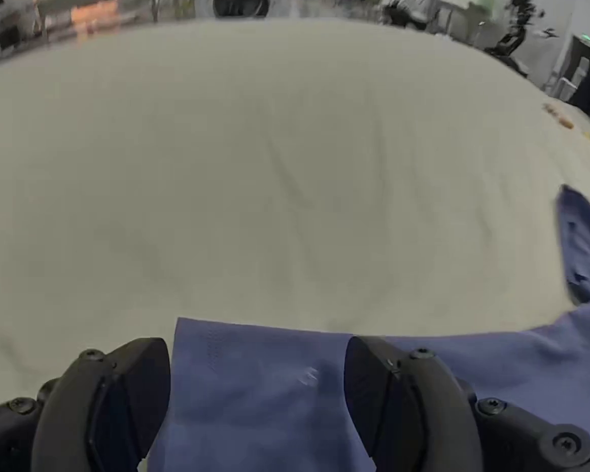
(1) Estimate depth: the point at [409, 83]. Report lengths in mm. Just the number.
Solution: 388
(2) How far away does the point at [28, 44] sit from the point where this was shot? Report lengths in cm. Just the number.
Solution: 263.1
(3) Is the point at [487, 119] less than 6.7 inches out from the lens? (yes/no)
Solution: no
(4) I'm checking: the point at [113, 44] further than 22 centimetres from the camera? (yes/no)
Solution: yes
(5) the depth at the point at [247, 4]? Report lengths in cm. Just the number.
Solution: 140.1
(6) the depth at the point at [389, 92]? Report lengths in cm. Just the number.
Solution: 34.8
